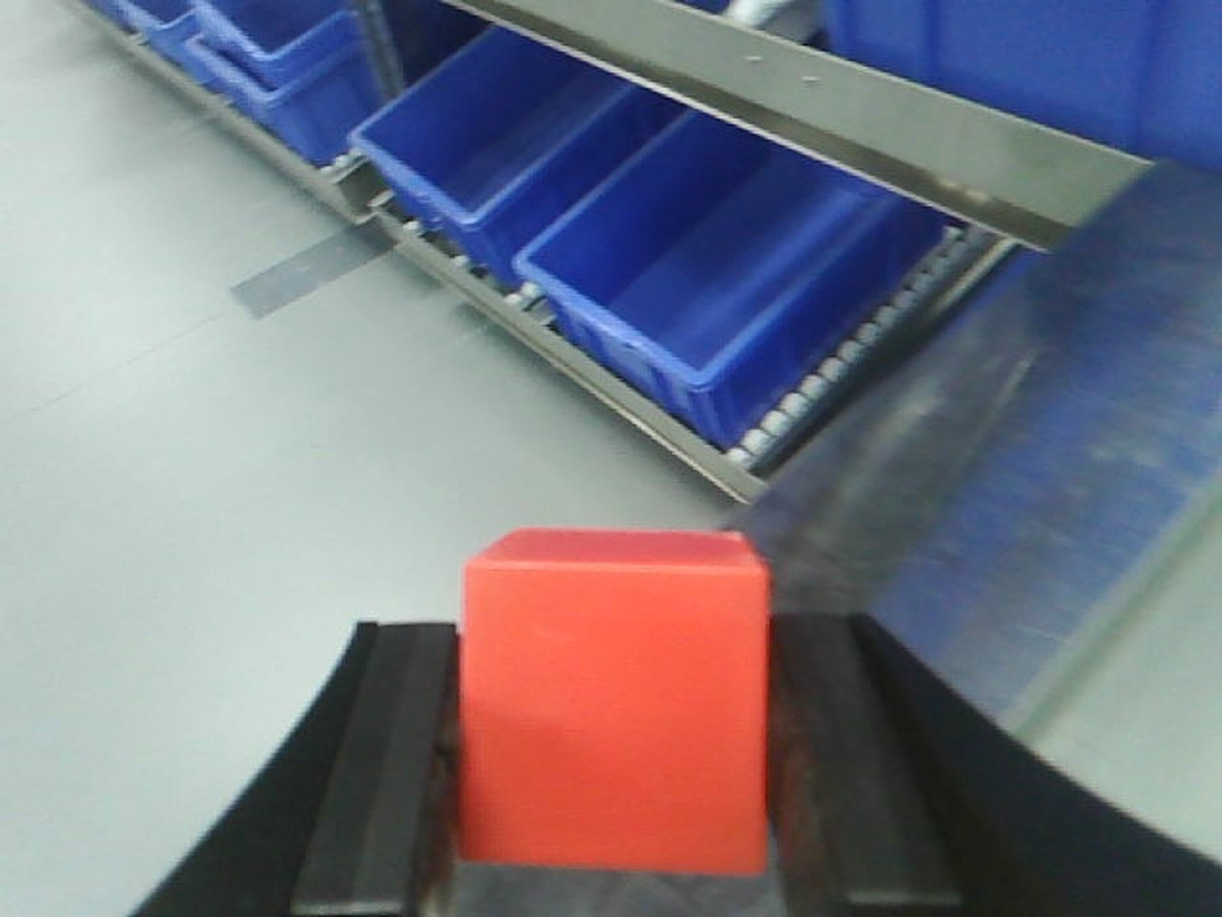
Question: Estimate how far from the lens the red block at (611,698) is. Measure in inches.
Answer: Roughly 4.2 inches.

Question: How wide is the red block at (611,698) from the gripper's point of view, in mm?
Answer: Probably around 34 millimetres.

